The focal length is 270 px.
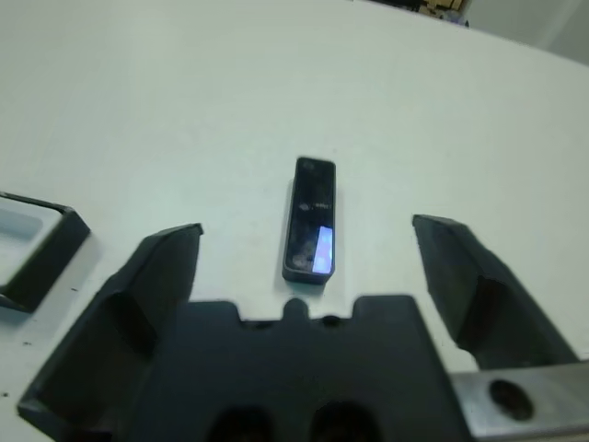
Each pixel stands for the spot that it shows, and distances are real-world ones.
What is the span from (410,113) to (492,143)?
0.275 ft

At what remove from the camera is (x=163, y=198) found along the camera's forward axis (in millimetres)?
171

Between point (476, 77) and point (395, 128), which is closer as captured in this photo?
point (395, 128)

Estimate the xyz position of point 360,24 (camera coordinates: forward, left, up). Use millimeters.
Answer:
(390, -81, 305)

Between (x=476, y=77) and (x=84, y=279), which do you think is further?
(x=476, y=77)

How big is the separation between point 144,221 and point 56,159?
0.08 metres

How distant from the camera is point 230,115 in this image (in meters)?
0.23

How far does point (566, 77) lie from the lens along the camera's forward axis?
406mm

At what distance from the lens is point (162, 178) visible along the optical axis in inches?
7.08

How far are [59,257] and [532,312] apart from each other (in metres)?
0.18

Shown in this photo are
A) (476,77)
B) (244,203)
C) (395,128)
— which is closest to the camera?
(244,203)

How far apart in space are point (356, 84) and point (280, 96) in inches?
3.51

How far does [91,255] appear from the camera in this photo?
143 millimetres

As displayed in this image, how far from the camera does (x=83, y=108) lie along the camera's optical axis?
207 millimetres

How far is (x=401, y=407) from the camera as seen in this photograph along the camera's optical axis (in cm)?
4.3

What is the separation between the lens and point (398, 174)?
21.6cm

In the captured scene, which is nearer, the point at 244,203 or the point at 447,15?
the point at 244,203

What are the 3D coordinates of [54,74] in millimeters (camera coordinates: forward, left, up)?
(227, 215, 140)

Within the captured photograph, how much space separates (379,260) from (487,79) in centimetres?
33.7

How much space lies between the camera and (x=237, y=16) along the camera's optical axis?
0.34 metres

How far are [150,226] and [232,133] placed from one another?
0.10 m

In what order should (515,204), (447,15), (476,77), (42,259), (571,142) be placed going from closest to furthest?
(42,259)
(515,204)
(571,142)
(476,77)
(447,15)

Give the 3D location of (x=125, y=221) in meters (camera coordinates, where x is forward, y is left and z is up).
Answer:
(0.158, 0.103, 0.009)
